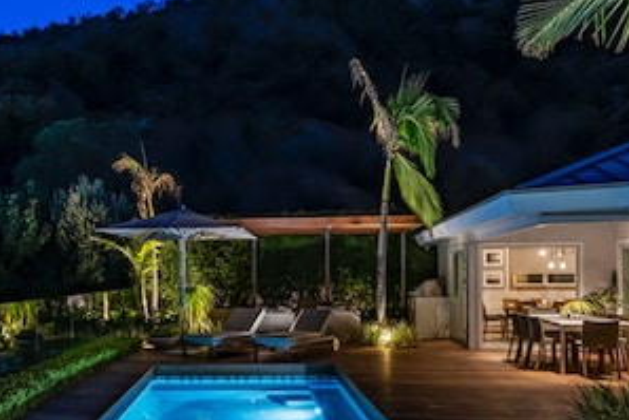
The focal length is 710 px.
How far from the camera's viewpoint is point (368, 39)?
35569 mm

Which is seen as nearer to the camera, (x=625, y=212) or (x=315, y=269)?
(x=625, y=212)

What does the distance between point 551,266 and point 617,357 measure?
4.91 meters

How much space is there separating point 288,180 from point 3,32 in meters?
22.6

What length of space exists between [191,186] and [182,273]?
1722 centimetres

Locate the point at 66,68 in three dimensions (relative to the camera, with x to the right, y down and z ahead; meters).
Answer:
(-12.15, -6.88, 34.51)

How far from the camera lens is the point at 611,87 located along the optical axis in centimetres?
3088

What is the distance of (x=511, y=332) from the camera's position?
12.5 meters

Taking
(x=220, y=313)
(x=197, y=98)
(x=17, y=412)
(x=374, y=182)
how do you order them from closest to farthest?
(x=17, y=412) < (x=220, y=313) < (x=374, y=182) < (x=197, y=98)

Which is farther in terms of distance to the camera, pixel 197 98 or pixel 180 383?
pixel 197 98

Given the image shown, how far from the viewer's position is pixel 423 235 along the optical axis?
1509 cm

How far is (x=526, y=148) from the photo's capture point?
98.2 ft

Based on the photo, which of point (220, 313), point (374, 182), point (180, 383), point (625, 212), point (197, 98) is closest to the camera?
point (625, 212)

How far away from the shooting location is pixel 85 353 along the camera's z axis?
10.2 meters

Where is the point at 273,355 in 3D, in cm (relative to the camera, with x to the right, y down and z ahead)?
(-71, 246, 1184)

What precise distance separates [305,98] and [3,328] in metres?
26.1

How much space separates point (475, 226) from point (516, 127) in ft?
67.5

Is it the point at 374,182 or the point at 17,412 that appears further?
the point at 374,182

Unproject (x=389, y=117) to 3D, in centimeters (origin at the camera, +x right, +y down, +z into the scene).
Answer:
(126, -158, 1293)

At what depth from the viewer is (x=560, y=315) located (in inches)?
450

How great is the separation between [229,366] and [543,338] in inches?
183

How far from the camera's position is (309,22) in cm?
3716

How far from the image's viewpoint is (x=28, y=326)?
29.3ft
